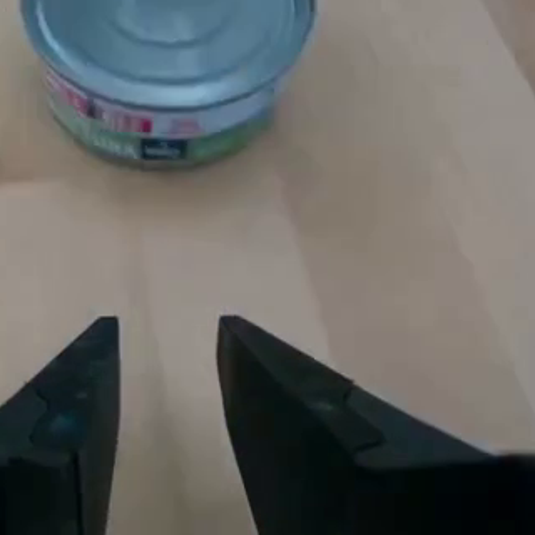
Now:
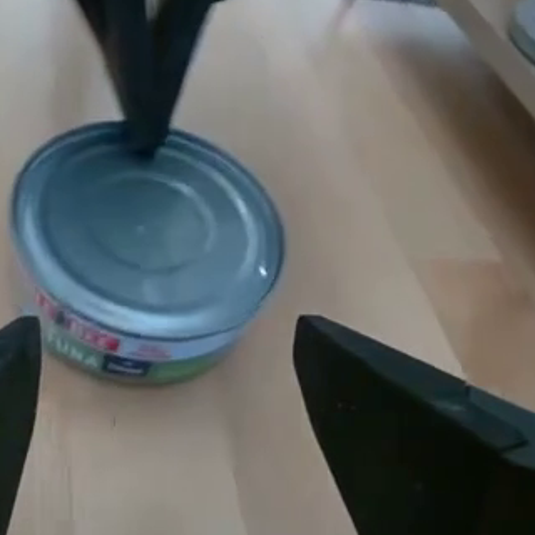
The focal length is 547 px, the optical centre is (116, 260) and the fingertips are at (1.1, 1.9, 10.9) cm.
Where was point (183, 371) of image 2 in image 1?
[223, 144]
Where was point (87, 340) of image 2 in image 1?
[120, 127]
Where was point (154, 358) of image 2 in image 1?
[190, 134]
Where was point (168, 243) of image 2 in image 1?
[194, 11]
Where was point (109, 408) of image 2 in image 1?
[152, 196]
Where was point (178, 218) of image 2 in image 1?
out of view
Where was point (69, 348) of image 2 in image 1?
[106, 141]
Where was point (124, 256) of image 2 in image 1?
[147, 36]
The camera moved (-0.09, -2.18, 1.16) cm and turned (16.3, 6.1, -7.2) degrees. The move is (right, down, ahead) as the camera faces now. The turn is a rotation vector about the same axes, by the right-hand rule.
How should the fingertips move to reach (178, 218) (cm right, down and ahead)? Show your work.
In image 1: out of view, so can't triangulate
Depth by eye: about 17.6 cm
Right of the camera = (x - centre x) * depth / focal length = (178 - 116) * 17.6 / 547 = 2.0 cm
Down from the camera = (y - centre y) * depth / focal length = (218 - 260) * 17.6 / 547 = -1.4 cm
From the fingertips = (right, down, depth) - fingertips = (2.0, -1.4, 17.6) - (1.1, 1.9, 10.9) = (0.9, -3.3, 6.7) cm
Between the fingers? no
